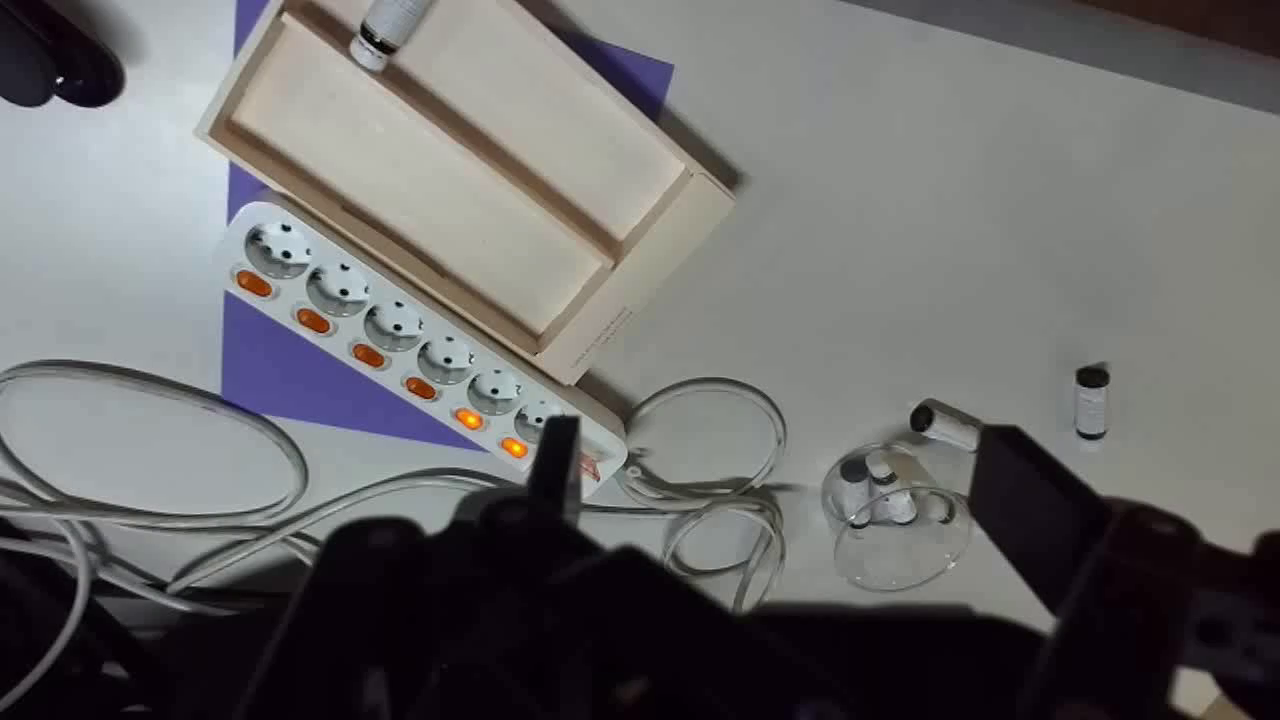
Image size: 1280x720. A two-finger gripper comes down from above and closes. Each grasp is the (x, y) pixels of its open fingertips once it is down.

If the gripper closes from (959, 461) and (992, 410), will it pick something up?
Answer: No

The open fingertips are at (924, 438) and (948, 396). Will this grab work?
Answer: Yes

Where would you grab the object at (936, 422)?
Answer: [[895, 412], [973, 427]]

